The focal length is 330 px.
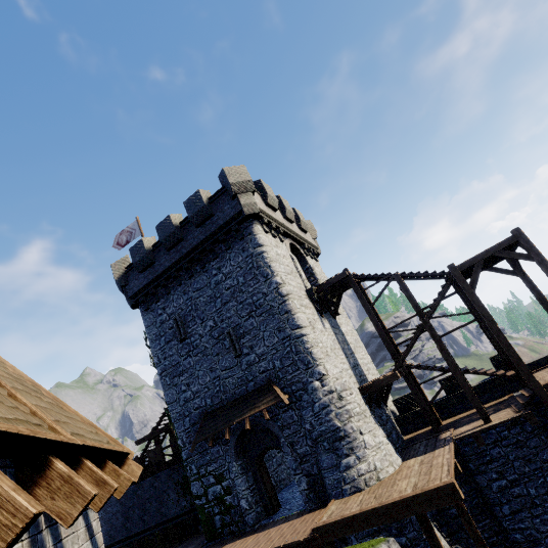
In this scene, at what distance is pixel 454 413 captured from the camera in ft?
59.3

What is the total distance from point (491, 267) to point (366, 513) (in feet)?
46.5

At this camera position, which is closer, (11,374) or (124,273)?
(11,374)

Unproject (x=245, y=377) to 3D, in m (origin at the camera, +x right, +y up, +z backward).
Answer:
(-1.45, -5.37, -16.74)

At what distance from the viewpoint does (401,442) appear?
16908mm

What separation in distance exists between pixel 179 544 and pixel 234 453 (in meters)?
7.80

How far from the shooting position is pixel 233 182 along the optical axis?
18.2 metres

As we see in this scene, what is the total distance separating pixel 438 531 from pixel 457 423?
5.19 meters

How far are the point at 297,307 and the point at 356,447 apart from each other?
6.71 meters

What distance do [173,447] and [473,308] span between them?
66.3ft

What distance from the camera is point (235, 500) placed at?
15830 millimetres

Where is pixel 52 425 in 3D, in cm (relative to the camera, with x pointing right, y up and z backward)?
(-229, -158, -338)

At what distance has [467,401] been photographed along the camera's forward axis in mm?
17888

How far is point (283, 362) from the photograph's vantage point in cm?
1589

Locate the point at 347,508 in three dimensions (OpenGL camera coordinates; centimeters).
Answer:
(264, -848, -1155)

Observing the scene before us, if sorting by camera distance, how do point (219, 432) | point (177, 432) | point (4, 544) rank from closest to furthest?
point (4, 544) < point (219, 432) < point (177, 432)

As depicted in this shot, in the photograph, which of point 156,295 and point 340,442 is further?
point 156,295

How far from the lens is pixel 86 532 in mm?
4587

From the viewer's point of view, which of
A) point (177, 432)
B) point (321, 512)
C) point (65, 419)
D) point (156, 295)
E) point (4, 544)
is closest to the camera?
point (4, 544)

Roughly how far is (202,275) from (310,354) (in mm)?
7996

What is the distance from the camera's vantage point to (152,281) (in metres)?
20.6

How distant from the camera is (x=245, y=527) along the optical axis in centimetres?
1534

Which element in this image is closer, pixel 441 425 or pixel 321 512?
pixel 321 512
